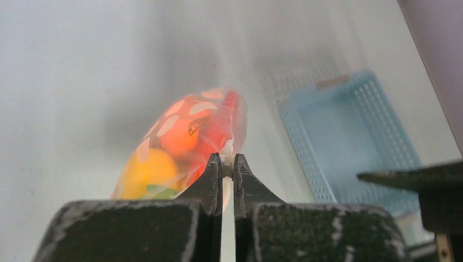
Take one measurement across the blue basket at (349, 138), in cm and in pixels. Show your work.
Real size: about 21.7 cm
Edge pixels: (304, 172), (404, 130)
Apparent size = sqrt((404 - 304)^2 + (172 - 130)^2) = 108 px
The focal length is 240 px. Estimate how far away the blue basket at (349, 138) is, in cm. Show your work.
Depth = focal length * real size / apparent size = 240 * 21.7 / 108 = 48.2 cm
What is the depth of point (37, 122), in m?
0.429
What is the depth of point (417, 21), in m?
0.701
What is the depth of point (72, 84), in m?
0.459
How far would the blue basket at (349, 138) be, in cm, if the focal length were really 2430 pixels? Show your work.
Depth = focal length * real size / apparent size = 2430 * 21.7 / 108 = 488.2 cm
